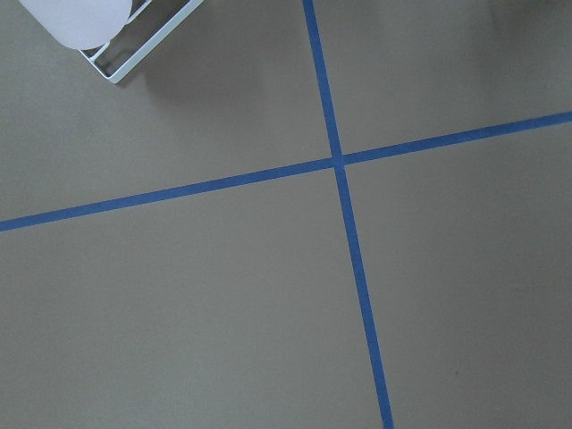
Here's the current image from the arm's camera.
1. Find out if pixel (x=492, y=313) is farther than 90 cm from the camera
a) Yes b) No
b
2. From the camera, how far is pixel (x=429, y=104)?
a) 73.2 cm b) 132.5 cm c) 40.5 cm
c
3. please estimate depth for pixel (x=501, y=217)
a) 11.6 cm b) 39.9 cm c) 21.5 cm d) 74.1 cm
b
